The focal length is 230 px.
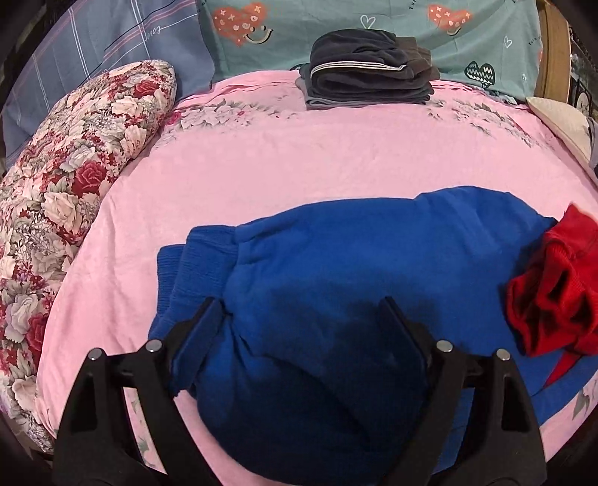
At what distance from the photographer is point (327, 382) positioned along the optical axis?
0.300 feet

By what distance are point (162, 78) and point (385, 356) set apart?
66.3cm

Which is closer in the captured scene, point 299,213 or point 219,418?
point 219,418

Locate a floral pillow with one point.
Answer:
[75, 179]

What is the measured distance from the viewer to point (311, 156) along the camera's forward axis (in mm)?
265

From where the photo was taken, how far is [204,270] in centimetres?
12.3

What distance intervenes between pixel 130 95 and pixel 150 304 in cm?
47.3

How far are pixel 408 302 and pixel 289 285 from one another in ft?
0.230

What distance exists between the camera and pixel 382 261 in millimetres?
138

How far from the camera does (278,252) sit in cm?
14.4

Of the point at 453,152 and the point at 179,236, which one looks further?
the point at 453,152

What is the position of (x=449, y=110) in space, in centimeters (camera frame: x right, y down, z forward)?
(31.8, -27.0, 35.3)

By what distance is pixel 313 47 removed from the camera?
0.310 metres

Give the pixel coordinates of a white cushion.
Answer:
(561, 119)

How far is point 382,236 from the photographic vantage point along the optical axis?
0.149 meters

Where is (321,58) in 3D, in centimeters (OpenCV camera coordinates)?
(3.7, -29.3, 29.2)

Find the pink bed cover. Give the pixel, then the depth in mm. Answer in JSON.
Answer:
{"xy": [299, 160], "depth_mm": 262}

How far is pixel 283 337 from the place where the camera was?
105 millimetres

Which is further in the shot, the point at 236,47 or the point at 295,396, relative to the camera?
the point at 236,47

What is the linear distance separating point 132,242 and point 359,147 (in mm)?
297
